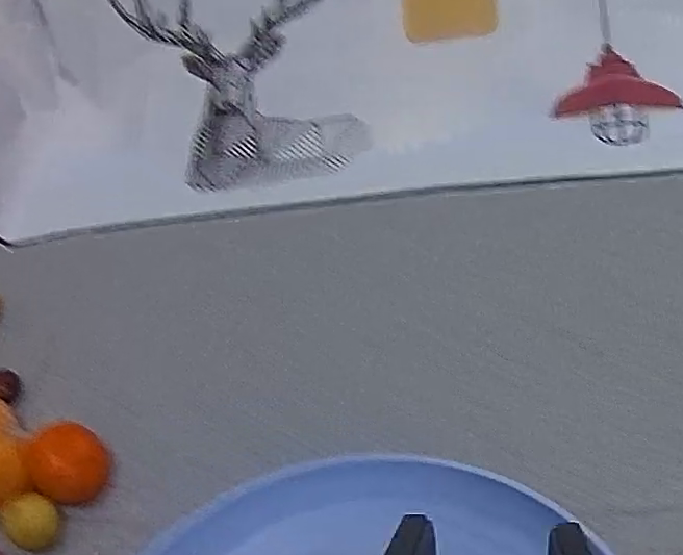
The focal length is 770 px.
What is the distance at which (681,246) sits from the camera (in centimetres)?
35.9

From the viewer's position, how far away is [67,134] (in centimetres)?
57.6

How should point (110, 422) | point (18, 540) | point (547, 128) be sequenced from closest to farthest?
1. point (18, 540)
2. point (110, 422)
3. point (547, 128)

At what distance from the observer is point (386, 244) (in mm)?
415

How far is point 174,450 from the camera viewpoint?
13.52 inches

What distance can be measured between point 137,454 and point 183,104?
287mm

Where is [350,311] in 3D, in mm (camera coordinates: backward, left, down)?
(-382, -4, 17)

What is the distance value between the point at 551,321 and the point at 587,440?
0.227ft

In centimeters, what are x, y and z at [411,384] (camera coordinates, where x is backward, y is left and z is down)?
(-33.7, -3.0, 4.6)

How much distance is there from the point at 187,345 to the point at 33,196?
0.23 metres

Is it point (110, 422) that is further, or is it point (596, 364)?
point (110, 422)

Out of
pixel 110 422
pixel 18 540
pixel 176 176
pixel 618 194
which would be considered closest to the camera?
pixel 18 540

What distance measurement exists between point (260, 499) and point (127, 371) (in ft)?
0.45

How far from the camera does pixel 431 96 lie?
489 millimetres

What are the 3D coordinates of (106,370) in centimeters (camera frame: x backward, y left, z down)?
(-39.6, 12.4, 4.6)

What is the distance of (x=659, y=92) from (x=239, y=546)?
356 mm

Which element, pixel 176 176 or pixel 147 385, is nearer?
pixel 147 385

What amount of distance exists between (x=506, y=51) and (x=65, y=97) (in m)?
0.34

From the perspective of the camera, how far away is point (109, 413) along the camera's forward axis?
0.37 meters

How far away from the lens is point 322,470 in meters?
0.28

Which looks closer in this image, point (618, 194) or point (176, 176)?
point (618, 194)

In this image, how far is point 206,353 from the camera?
386mm

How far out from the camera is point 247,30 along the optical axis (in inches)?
21.18
